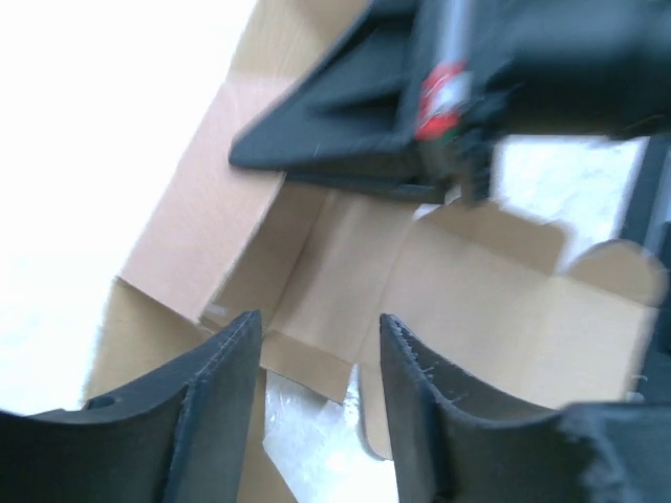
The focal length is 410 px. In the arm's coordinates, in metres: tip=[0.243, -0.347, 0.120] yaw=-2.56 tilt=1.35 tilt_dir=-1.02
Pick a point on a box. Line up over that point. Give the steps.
Box: pixel (234, 241)
Going straight down, the gripper lands at: (304, 381)
Offset right in the picture: about -0.034 m
Offset up in the picture: about 0.028 m
Picture right, in the arm's axes = (cos(yaw), sin(yaw)) = (cos(-2.56), sin(-2.56)) = (-0.836, -0.549)
Picture up, in the arm's axes = (-sin(yaw), cos(yaw)) = (0.549, -0.836)
Move = offset right * picture right + offset up * picture up = -0.034 * (-0.836, -0.549) + 0.028 * (0.549, -0.836) = (0.044, -0.005) m
Target = tip + move = (0.243, -0.347) + (0.044, -0.005) = (0.287, -0.352) m
Distance to move = sqrt(0.044^2 + (-0.005)^2) = 0.044 m
Lined up to begin with (within 0.02 m)? 0.044 >= 0.02, so no
